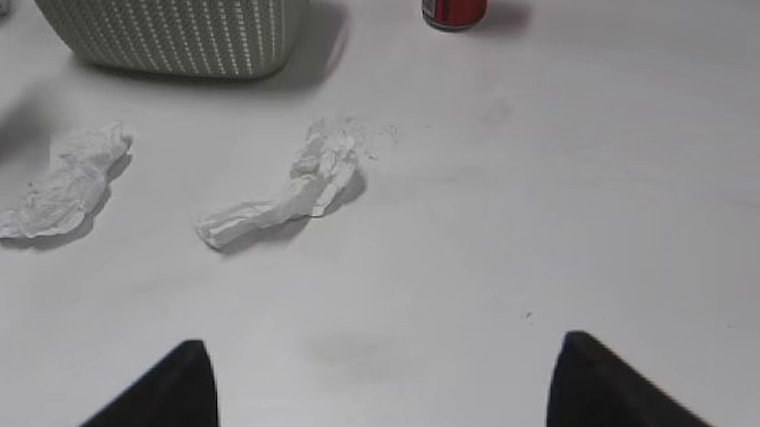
- fingertip move to the basket seen at (162,22): 151 mm left / 26 mm up / 403 mm forward
- the white packet seen at (72,191) horizontal side vs hand: left
- camera range to the white packet seen at (72,191): 419 mm
